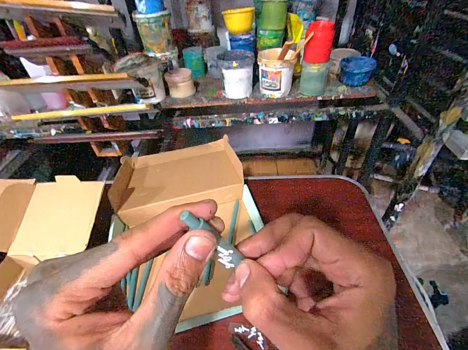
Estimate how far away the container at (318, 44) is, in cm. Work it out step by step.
Endpoints: (321, 20), (316, 64)
True size ≈ 13.6 cm
Size in pixels = √((321 - 316)² + (64 - 20)²) = 44 px
Focal length ≈ 240 px
Depth = focal length × true size / size in pixels = 240 × 13.6 / 44 = 74.2 cm
